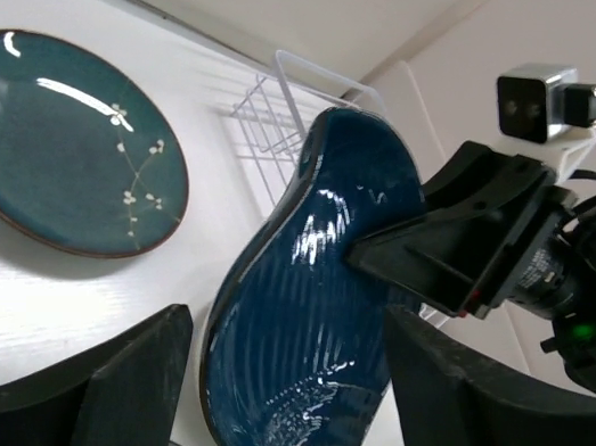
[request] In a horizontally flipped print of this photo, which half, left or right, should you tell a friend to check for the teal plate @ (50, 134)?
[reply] Right
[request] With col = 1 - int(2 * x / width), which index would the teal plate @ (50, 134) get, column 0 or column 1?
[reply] Column 1
